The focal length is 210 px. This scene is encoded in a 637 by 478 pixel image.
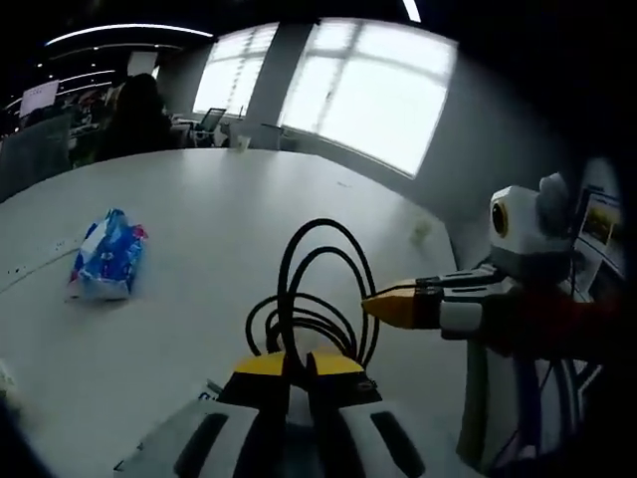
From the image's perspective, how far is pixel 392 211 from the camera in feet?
2.522

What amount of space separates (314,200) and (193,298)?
17.58 inches

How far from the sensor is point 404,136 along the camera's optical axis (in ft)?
5.752

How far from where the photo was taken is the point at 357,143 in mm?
2076

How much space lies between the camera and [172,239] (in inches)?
11.06

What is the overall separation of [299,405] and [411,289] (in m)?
0.138

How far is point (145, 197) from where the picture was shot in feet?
1.164

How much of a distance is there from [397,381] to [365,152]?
2.314 m

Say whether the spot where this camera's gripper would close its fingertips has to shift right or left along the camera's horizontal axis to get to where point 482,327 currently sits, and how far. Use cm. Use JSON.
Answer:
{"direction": "right", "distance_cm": 10.3}

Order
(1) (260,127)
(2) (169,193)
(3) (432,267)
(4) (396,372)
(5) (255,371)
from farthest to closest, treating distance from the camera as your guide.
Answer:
(1) (260,127)
(3) (432,267)
(2) (169,193)
(4) (396,372)
(5) (255,371)

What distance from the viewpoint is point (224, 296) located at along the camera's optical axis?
232mm

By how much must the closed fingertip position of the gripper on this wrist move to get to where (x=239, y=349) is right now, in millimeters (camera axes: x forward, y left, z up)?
(61, 64, -43)

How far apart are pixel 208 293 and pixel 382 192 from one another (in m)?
1.019

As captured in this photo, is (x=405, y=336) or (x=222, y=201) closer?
(x=405, y=336)

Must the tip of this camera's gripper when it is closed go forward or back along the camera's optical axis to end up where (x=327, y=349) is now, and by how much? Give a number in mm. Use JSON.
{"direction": "forward", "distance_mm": 75}

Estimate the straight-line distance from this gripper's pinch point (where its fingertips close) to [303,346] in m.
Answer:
0.082

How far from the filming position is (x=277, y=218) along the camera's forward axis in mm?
428

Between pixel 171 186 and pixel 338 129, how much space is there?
2246 mm

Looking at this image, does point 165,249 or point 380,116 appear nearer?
point 165,249

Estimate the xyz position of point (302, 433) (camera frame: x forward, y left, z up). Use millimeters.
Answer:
(128, 5, -149)

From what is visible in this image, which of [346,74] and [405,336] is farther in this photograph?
[346,74]

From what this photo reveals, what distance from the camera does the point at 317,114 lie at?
2212 millimetres

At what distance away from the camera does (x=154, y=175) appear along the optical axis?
1.505 feet

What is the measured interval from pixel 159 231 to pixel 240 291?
0.185 m

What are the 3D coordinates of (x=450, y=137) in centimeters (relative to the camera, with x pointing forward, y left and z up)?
(141.9, -134.0, 108.6)

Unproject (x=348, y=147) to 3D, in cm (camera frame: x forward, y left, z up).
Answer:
(210.2, -45.7, 117.2)

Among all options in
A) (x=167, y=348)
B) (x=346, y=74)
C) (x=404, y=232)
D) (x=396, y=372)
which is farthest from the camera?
(x=346, y=74)
